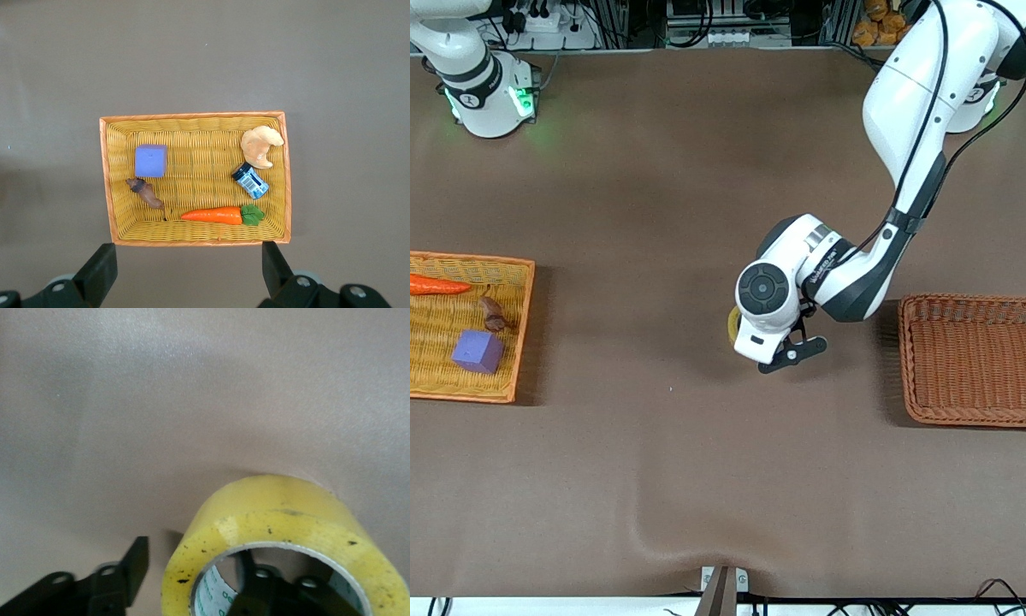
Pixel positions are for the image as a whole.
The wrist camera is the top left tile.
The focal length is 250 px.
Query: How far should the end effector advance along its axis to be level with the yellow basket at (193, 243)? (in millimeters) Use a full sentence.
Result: In the pointing direction, the distance still to close between the jaws and the yellow basket at (193, 243) is 357 mm.
